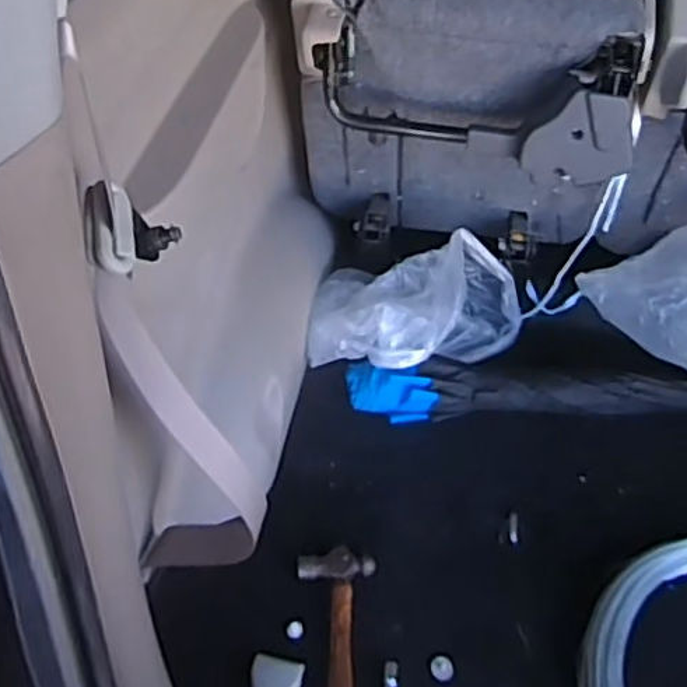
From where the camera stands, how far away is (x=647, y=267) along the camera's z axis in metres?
1.22

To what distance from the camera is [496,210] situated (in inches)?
52.59

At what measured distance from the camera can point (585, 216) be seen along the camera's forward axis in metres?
1.27

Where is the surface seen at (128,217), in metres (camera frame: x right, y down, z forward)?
(-0.164, -0.099, 0.600)

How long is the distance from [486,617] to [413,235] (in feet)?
1.94

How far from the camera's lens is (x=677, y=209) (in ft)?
4.12

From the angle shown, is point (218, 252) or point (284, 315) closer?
point (218, 252)

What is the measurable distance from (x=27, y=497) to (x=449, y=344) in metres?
0.87

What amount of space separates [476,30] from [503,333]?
1.795 ft

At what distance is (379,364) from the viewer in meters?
1.18

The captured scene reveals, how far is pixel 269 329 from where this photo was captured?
1161 millimetres

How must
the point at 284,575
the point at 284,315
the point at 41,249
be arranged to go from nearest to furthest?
1. the point at 41,249
2. the point at 284,575
3. the point at 284,315

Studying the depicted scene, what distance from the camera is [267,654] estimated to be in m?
1.01

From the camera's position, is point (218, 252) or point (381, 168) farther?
point (381, 168)

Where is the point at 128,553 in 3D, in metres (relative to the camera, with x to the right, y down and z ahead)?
(-0.138, 0.130, 0.553)

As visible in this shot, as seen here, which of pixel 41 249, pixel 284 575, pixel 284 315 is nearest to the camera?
pixel 41 249

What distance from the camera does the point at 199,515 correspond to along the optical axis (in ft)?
3.59

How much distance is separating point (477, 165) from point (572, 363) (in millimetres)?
355

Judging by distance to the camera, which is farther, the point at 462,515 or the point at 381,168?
the point at 381,168

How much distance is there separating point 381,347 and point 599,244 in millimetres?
459

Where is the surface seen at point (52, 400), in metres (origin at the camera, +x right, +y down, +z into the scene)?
(-0.150, 0.026, 0.427)

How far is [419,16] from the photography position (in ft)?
3.17

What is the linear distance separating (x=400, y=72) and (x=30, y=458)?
805 millimetres
